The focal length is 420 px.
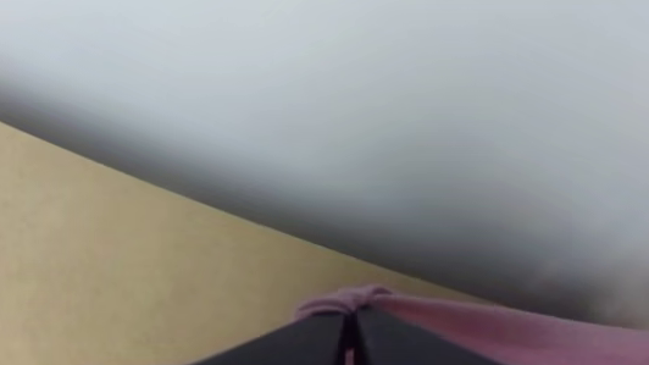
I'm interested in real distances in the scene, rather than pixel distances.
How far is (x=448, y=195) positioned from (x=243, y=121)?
0.746ft

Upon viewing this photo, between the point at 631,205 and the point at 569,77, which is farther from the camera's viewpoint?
the point at 631,205

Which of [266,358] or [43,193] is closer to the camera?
[266,358]

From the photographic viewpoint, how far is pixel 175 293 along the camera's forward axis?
21.1 centimetres

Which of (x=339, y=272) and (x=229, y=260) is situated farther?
(x=339, y=272)

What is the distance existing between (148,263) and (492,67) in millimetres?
308

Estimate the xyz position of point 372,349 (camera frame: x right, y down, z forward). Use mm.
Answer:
(8, 28, 66)

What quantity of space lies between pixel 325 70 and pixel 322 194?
0.443 feet

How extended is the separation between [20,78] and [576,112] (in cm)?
53.6

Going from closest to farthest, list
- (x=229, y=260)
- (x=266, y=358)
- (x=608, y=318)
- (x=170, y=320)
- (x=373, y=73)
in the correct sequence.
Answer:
1. (x=266, y=358)
2. (x=170, y=320)
3. (x=229, y=260)
4. (x=373, y=73)
5. (x=608, y=318)

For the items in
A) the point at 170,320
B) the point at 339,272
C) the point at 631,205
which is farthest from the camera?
the point at 631,205

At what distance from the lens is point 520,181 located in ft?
1.41

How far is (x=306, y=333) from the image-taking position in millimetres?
79

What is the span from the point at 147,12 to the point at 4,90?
0.555ft

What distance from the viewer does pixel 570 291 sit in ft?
2.02

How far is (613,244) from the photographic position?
0.54 metres

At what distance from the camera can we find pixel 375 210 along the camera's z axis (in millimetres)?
442

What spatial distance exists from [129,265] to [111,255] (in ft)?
0.04

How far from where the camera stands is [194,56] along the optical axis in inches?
12.42

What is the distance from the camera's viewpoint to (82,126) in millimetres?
341

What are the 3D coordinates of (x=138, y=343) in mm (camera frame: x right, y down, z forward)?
(-92, 77, 180)

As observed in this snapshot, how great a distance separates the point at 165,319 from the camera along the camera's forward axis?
0.20 meters

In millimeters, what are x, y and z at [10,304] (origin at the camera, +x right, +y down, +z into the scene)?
(-149, 54, 151)
